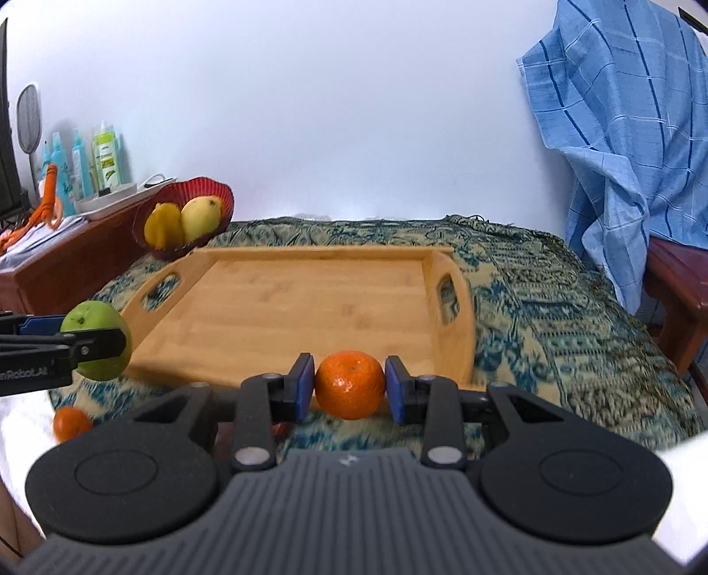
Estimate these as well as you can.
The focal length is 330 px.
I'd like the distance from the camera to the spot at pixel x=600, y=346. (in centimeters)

27.6

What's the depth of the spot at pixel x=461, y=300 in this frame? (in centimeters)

29.7

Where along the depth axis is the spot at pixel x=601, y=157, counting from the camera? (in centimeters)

43.7

